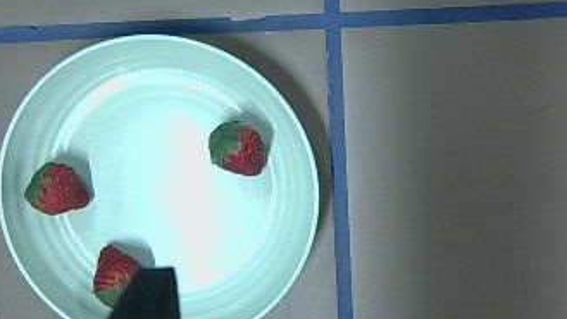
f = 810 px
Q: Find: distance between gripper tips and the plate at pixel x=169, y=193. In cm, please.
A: approx 38.0 centimeters
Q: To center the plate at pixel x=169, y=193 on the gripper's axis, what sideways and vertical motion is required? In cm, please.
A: 14.2 centimeters to the left, 10.1 centimeters down
